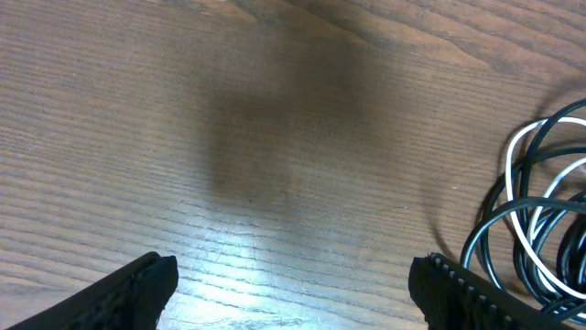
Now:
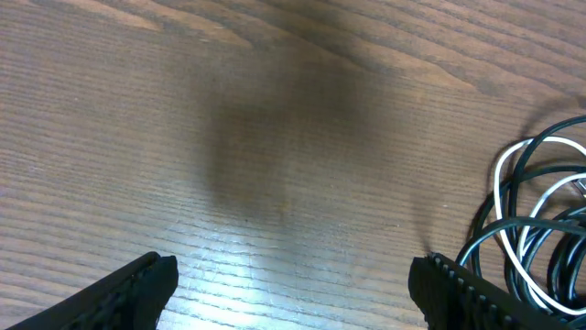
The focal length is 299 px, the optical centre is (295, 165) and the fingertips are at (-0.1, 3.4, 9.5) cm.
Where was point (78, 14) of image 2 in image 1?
out of view
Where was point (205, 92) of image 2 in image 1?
[207, 68]
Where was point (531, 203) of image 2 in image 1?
[543, 185]
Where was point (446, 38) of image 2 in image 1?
[459, 13]
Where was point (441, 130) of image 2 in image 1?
[452, 110]
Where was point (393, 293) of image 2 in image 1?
[399, 276]
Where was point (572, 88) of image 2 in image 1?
out of view
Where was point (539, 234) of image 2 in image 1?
[551, 217]
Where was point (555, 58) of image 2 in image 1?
[574, 34]
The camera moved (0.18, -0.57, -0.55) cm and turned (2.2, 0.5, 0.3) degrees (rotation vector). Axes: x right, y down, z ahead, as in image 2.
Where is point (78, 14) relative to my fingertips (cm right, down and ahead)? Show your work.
Same point in image 1: out of view, so can't triangulate
Depth by eye ≈ 18.7 cm
Right of the camera ≈ -13.8 cm
Down from the camera ≈ -9.6 cm
Offset = (right, down, depth) - fingertips = (-13.8, -9.6, 18.7) - (-0.1, 3.4, 9.5) = (-13.7, -13.0, 9.2) cm
Between the fingers? no
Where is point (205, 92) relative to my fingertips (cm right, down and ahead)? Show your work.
Same point in image 1: (207, 68)
Lens distortion: small
With the camera's turn undone = (207, 68) rotated by (-2.2, -0.5, -0.3) degrees = (205, 81)
Parallax in y = 81 - 92 = -11 px
Pixels from centre = 81 - 165 = -84 px
Depth = (focal length × move down - pixels from centre × move ahead) / parallax = (299 × (-0.57) - (-84) × (-0.55)) / (-11) = (-170.43 - 46.2) / (-11) = -216.63 / (-11) = 19.7 cm
Right of the camera = (x - centre x) × depth / focal length = (205 - 295) × 19.7 / 299 = -5.9 cm
Down from the camera = (y - centre y) × depth / focal length = (92 - 165) × 19.7 / 299 = -4.8 cm
Offset = (right, down, depth) - fingertips = (-5.9, -4.8, 19.7) - (-0.1, 3.4, 9.5) = (-5.8, -8.2, 10.2) cm
Between the fingers? no
